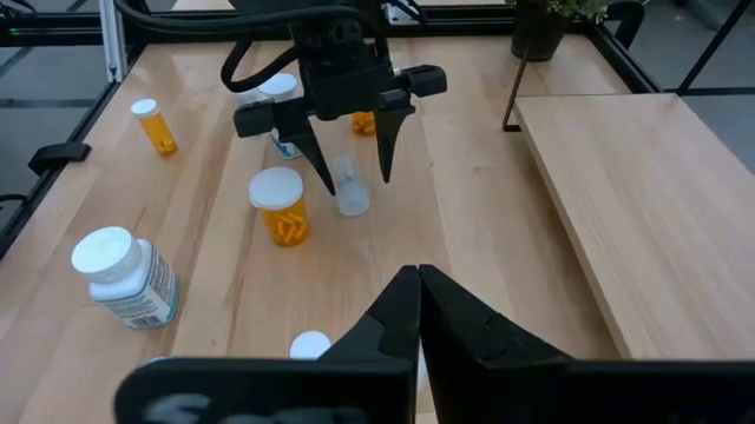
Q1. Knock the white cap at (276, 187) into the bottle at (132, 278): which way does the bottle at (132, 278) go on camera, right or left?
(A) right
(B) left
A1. (B) left

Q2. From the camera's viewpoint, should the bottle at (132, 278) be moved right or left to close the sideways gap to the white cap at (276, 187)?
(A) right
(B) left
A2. (A) right

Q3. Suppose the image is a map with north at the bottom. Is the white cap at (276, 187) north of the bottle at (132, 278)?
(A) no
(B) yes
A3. (A) no

